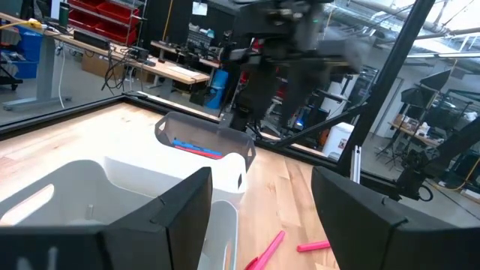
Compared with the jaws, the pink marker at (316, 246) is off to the right.
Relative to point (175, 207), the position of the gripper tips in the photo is higher.
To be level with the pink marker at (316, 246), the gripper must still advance 21.1 cm.
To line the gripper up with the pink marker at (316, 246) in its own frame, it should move 10.9 cm to the right and 24.3 cm down.
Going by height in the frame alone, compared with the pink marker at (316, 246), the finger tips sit higher.
